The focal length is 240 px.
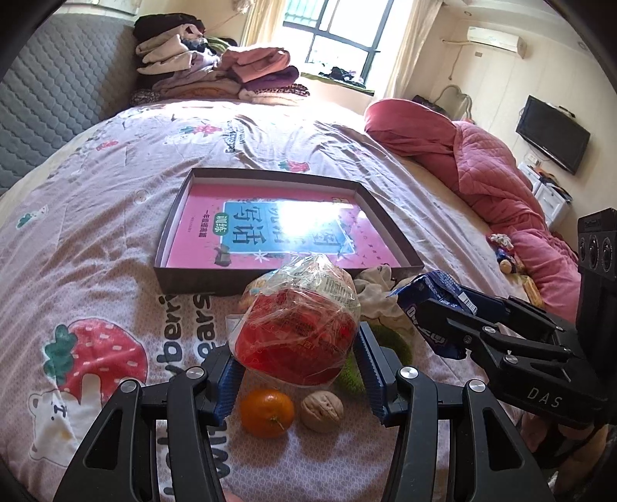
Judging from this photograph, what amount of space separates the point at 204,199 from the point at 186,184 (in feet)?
0.124

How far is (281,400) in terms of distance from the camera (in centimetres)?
14.6

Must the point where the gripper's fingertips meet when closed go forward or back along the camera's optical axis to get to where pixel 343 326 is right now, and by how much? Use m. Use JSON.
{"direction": "back", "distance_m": 0.036}

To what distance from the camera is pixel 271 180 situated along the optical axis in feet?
1.250

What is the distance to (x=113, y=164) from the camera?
0.332m

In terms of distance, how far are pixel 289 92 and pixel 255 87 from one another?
0.185m

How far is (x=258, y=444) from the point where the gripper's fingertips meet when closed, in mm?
100

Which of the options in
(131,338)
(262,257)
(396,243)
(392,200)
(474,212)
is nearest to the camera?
(131,338)

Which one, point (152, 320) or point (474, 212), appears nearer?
point (152, 320)

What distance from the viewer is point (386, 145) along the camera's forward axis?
81.3 cm

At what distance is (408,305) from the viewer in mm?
142

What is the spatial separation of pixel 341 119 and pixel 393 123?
13.06 inches

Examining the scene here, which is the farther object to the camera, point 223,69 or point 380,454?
point 223,69

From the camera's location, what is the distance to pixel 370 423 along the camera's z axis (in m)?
0.160

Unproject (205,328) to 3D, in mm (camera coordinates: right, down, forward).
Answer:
(-86, 55, 188)

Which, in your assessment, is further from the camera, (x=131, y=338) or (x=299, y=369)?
(x=131, y=338)

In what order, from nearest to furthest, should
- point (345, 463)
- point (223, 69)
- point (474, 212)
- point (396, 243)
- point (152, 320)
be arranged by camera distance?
point (345, 463), point (152, 320), point (396, 243), point (474, 212), point (223, 69)

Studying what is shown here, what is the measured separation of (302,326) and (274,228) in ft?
0.757

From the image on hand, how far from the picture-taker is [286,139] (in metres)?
0.580

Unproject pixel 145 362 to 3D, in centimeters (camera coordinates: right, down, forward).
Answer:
(-12.8, 7.7, 14.7)

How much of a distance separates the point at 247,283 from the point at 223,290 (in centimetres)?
2.5

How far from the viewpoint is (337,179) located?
40.9cm

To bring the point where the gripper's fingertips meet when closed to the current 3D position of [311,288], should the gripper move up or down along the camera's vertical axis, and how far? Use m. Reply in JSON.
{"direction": "up", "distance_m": 0.025}

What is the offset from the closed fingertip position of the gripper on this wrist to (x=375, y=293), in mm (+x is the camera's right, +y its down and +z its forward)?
(61, -11, 66)

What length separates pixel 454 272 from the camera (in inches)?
13.12

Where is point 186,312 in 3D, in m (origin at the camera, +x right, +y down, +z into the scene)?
(-0.108, 0.044, 0.195)

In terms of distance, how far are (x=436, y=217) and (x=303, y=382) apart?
19.85 inches
